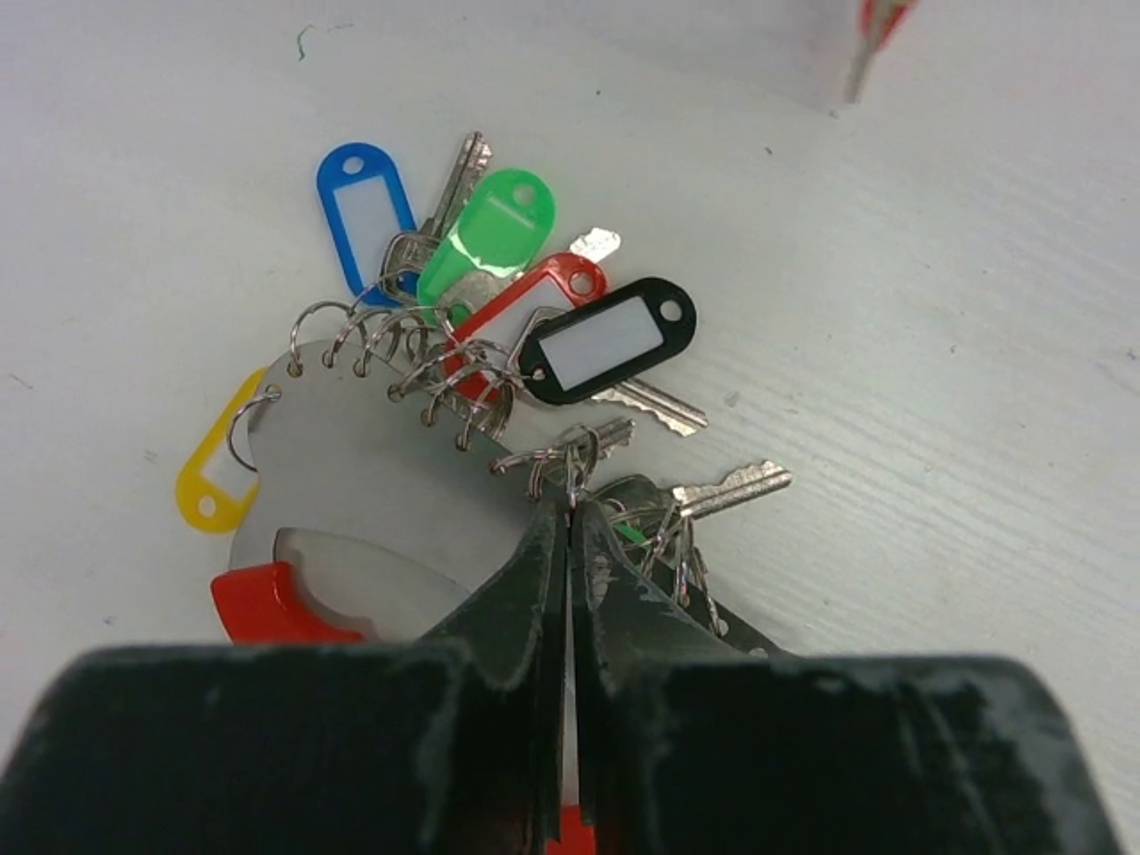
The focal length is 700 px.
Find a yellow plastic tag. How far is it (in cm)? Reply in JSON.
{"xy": [216, 508], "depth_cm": 18.2}
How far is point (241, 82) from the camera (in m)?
0.198
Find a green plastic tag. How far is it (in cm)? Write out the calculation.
Position in the image: (504, 223)
Edge pixels: (454, 224), (525, 270)
Size in the image = √((525 − 454)² + (270 − 224)²) = 85 px
Physical size ≈ 2.2 cm
Depth = focal length × physical size ÷ size in the image = 700 × 2.2 ÷ 85 = 18.1 cm
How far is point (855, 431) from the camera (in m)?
0.177
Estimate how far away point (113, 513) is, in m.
0.183
